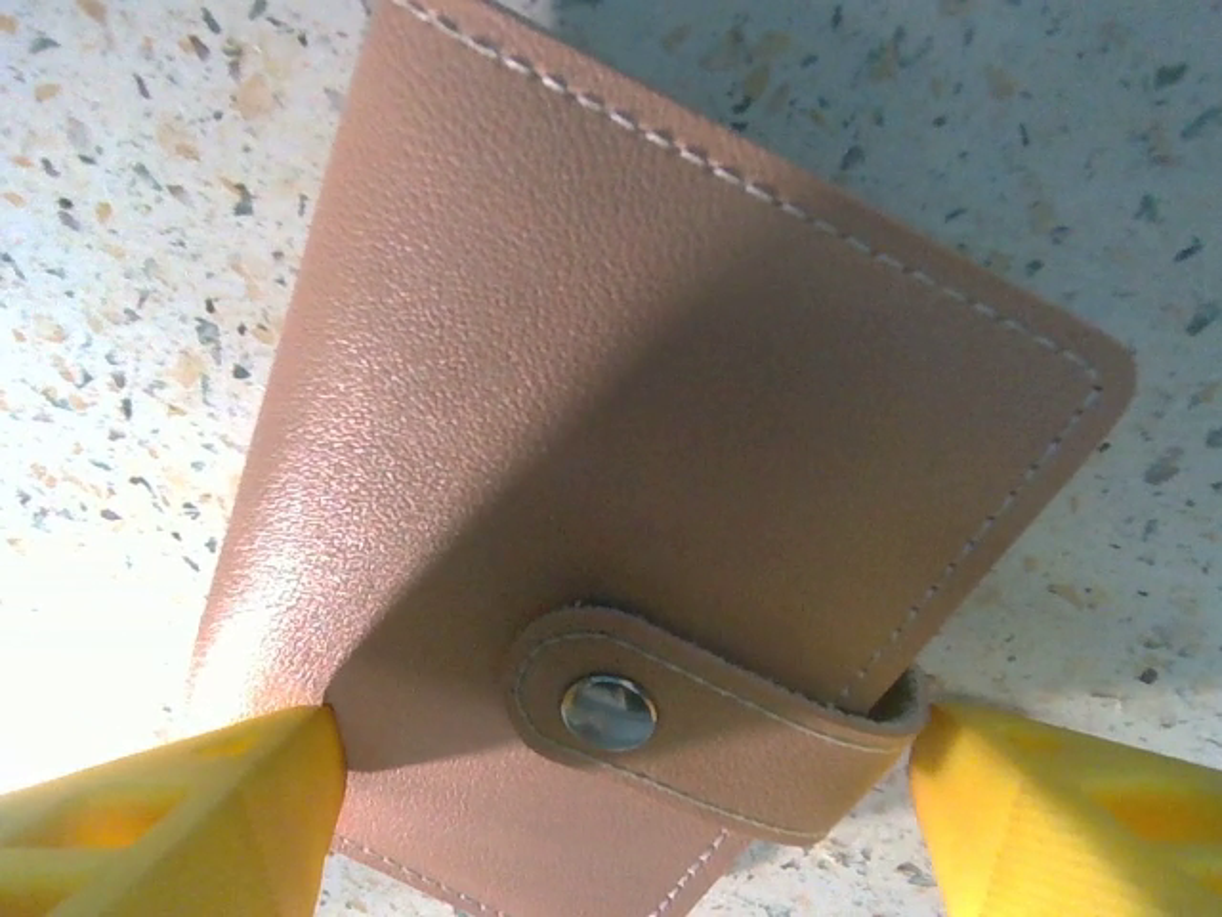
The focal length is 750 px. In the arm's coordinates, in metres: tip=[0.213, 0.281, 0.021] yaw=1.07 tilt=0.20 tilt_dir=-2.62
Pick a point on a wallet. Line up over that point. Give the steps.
Wallet: at (650, 440)
Going straight down, the gripper lands at: (624, 744)
Gap right in the image ≈ 0.004 m
Gap up in the image ≈ 0.043 m
Image right, in the arm's axes = (cos(yaw), sin(yaw)) = (cos(1.07), sin(1.07)) = (0.480, 0.877)
Image up, in the arm's axes = (-sin(yaw), cos(yaw)) = (-0.877, 0.480)
Move = gap right * image right + gap up * image up = 0.004 * (0.480, 0.877) + 0.043 * (-0.877, 0.480) = (-0.036, 0.024) m
Target = tip + move = (0.213, 0.281) + (-0.036, 0.024) = (0.177, 0.305) m
Length of the move = sqrt((-0.036)^2 + 0.024^2) = 0.043 m
Lined up already (within 0.02 m)? 0.043 >= 0.02, so no
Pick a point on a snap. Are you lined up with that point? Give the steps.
Snap: at (608, 709)
Going straight down, the gripper lands at: (624, 744)
Gap right in the image ≈ 0.000 m
Gap up in the image ≈ 0.015 m
Image right, in the arm's axes = (cos(yaw), sin(yaw)) = (cos(1.07), sin(1.07)) = (0.480, 0.877)
Image up, in the arm's axes = (-sin(yaw), cos(yaw)) = (-0.877, 0.480)
Move = gap right * image right + gap up * image up = 0.000 * (0.480, 0.877) + 0.015 * (-0.877, 0.480) = (-0.013, 0.007) m
Target = tip + move = (0.213, 0.281) + (-0.013, 0.007) = (0.200, 0.288) m
Length of the move = sqrt((-0.013)^2 + 0.007^2) = 0.015 m
Lined up (within 0.02 m)? 0.015 < 0.02, so yes
